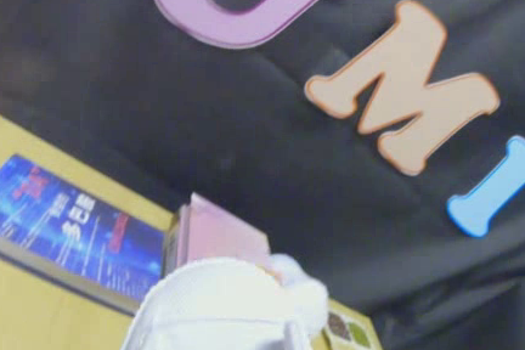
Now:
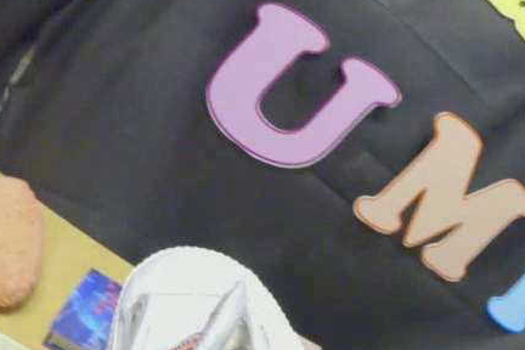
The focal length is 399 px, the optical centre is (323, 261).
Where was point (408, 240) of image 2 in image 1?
[364, 126]
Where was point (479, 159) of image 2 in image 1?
[443, 49]
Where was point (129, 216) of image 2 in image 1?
[63, 107]
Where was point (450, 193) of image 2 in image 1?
[410, 80]
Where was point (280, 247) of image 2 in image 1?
[222, 130]
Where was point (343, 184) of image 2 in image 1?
[294, 64]
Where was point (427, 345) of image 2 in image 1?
[380, 246]
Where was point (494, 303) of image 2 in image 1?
[454, 202]
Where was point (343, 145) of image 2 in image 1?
[295, 25]
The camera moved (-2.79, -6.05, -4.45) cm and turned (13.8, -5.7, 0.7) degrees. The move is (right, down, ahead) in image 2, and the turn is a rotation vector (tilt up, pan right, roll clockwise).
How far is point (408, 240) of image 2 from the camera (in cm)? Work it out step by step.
In image 1: (364, 126)
Lens distortion: too large to triangulate
Estimated depth: about 82.7 cm
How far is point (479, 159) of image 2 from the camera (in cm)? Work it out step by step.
In image 1: (443, 49)
Lens distortion: too large to triangulate
Estimated depth: about 77.4 cm
